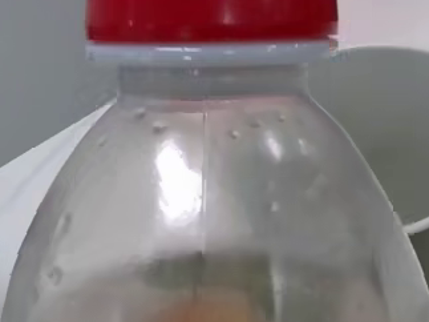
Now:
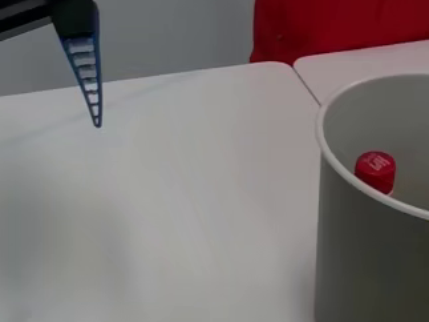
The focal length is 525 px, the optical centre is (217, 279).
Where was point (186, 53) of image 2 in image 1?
[90, 82]
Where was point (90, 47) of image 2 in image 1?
out of view
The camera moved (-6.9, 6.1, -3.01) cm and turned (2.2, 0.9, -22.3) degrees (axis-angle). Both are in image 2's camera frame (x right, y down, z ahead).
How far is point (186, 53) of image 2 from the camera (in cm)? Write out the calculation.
Match in image 1: (90, 82)
Lens distortion: small
With the camera's turn undone = (90, 82) rotated by (-2.2, -0.9, 22.3) degrees = (163, 69)
Disparity in x = 163 - 186 = -23 px
Pixels from centre = 163 - 217 = -54 px
Depth = (focal length * move right - pixels from centre * move ahead) / disparity = (525 * (-6.9) - (-54) * (-3.01)) / (-23) = (-3622.5 - 162.54) / (-23) = -3785.04 / (-23) = 164.6 cm
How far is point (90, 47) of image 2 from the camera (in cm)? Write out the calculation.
Match in image 1: out of view, so can't triangulate
Depth ≈ 42.2 cm
